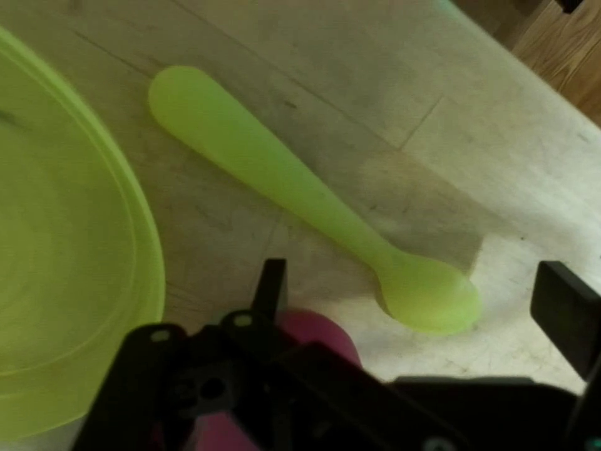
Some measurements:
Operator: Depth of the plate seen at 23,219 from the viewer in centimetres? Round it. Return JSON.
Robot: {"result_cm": 16}
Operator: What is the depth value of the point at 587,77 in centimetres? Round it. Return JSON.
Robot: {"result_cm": 102}
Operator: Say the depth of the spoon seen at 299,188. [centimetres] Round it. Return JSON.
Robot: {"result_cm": 16}
